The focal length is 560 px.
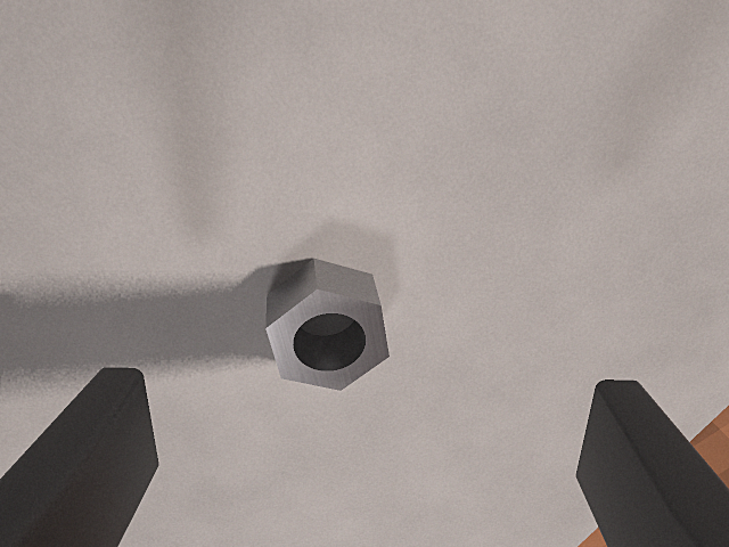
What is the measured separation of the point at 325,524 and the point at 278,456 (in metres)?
0.036

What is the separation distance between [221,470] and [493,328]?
88 millimetres

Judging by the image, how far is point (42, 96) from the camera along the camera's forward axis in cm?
10.4

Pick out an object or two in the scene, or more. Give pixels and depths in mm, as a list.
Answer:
- nut (333,350): 136 mm

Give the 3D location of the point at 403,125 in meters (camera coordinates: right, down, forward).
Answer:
(0.008, -0.031, 0.116)

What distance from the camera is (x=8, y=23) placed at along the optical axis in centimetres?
9.7

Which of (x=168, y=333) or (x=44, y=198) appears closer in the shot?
(x=44, y=198)

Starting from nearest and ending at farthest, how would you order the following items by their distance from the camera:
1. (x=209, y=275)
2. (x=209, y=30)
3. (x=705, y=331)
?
1. (x=209, y=30)
2. (x=209, y=275)
3. (x=705, y=331)

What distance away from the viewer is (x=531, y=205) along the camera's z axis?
0.130 m

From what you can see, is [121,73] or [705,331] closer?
[121,73]

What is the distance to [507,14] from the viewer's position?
0.352 feet

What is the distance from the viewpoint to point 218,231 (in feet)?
0.402

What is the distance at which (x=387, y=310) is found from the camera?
140 millimetres

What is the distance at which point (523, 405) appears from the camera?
0.164 m

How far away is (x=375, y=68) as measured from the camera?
109 mm

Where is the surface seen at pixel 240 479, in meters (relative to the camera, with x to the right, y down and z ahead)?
(-0.036, 0.061, 0.164)

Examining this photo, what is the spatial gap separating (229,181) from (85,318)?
0.049m

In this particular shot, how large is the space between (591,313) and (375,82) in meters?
0.085
